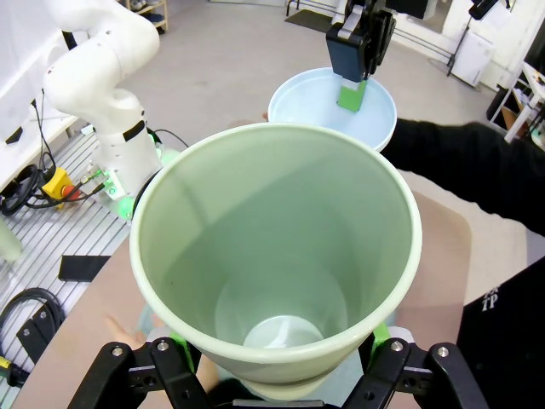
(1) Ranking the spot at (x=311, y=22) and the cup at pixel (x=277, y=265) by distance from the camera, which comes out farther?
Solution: the spot at (x=311, y=22)
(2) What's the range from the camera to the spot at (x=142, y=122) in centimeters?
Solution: roughly 59.2 cm
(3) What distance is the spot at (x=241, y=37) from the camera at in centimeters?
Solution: roughly 275.1 cm
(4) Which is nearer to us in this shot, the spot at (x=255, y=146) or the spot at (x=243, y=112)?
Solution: the spot at (x=255, y=146)
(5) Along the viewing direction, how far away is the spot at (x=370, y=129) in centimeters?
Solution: roughly 26.5 cm
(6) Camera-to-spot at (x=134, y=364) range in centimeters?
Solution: roughly 8.8 cm
